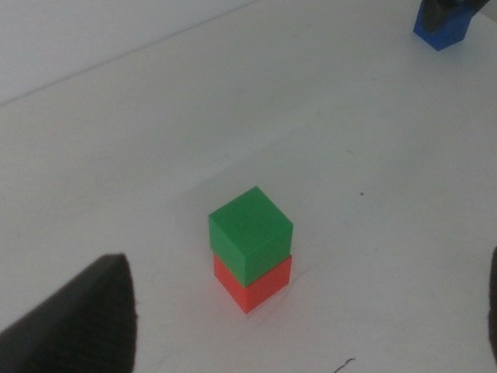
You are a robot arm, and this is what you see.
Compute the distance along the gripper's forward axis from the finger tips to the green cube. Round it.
31 centimeters

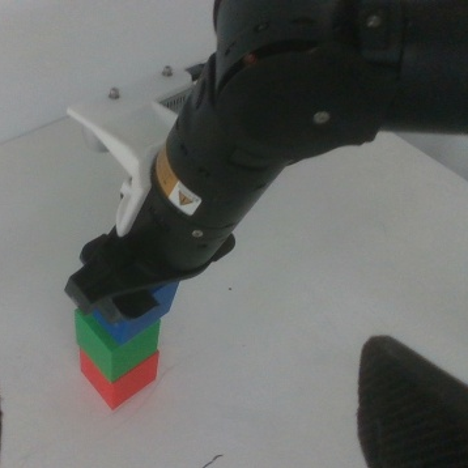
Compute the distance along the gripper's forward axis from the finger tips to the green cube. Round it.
30 centimeters

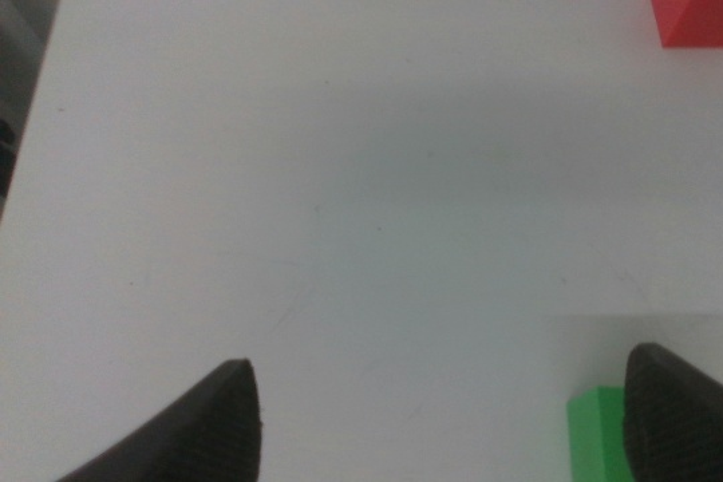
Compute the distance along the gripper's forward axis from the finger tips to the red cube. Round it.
31 centimeters

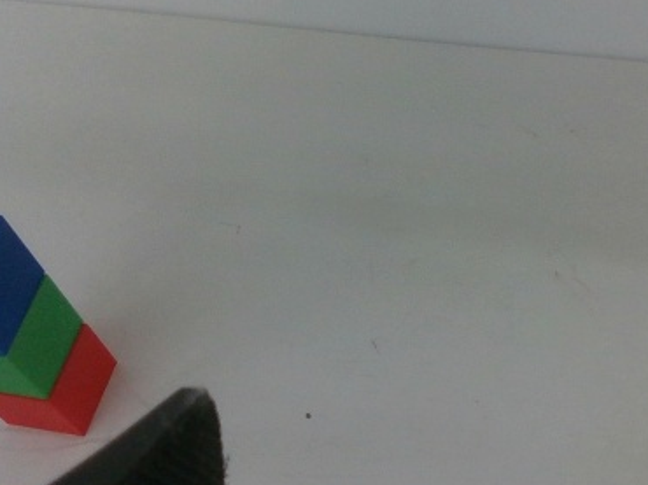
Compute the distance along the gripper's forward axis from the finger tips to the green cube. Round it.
26 centimeters

